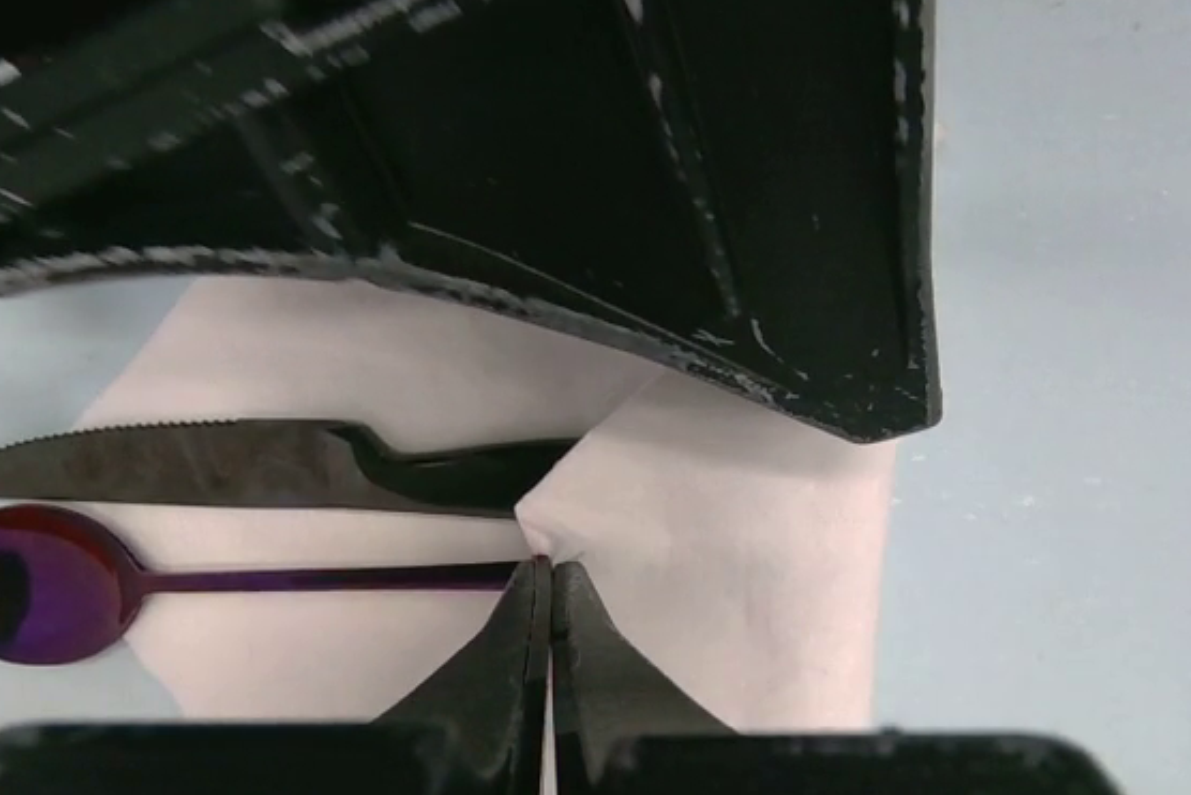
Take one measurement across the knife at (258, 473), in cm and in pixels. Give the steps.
True span ~ 1.9 cm
Edge pixels: (257, 506), (260, 420)
Span in the image = sqrt((260 - 257)**2 + (506 - 420)**2) = 86 px
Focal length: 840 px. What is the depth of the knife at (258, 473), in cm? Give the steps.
Depth = focal length * true span / span in the image = 840 * 1.9 / 86 = 18.6 cm
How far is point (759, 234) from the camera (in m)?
0.10
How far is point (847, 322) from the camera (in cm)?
10.8
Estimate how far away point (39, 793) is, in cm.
3.3
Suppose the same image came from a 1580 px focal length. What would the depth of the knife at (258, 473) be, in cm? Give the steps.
Depth = focal length * true span / span in the image = 1580 * 1.9 / 86 = 34.9 cm
